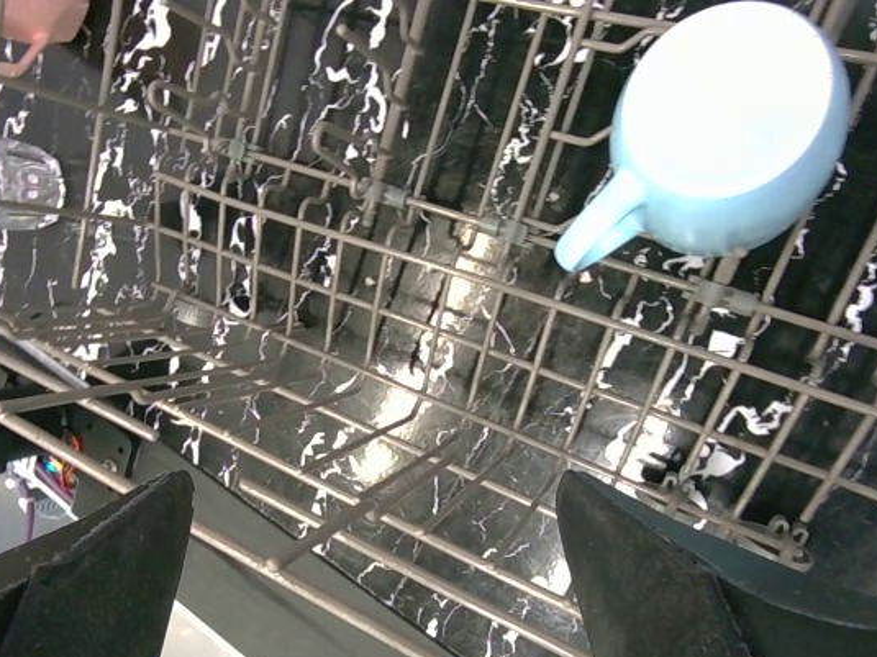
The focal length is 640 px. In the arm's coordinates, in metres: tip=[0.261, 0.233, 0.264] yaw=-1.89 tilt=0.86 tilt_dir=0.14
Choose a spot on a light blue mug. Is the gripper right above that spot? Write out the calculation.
Light blue mug: pixel (728, 131)
Going straight down, the gripper lands at: (566, 388)
Error right in the picture ~ 0.072 m
Error up in the picture ~ 0.095 m
Picture right, in the arm's axes = (cos(yaw), sin(yaw)) = (cos(-1.89), sin(-1.89)) = (-0.314, -0.949)
Picture up, in the arm's axes = (-sin(yaw), cos(yaw)) = (0.949, -0.314)
Move = error right * picture right + error up * picture up = 0.072 * (-0.314, -0.949) + 0.095 * (0.949, -0.314) = (0.068, -0.098) m
New position = tip + move = (0.261, 0.233) + (0.068, -0.098) = (0.329, 0.135) m
Length of the move = sqrt(0.068**2 + (-0.098)**2) = 0.119 m
Lined up (within 0.02 m)? 0.119 >= 0.02, so no
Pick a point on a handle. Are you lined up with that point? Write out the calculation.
Handle: pixel (608, 222)
Going straight down, the gripper lands at: (566, 388)
Error right in the picture ~ 0.034 m
Error up in the picture ~ 0.073 m
Picture right, in the arm's axes = (cos(yaw), sin(yaw)) = (cos(-1.89), sin(-1.89)) = (-0.314, -0.949)
Picture up, in the arm's axes = (-sin(yaw), cos(yaw)) = (0.949, -0.314)
Move = error right * picture right + error up * picture up = 0.034 * (-0.314, -0.949) + 0.073 * (0.949, -0.314) = (0.059, -0.055) m
New position = tip + move = (0.261, 0.233) + (0.059, -0.055) = (0.320, 0.178) m
Length of the move = sqrt(0.059**2 + (-0.055)**2) = 0.081 m
Lined up (within 0.02 m)? 0.081 >= 0.02, so no
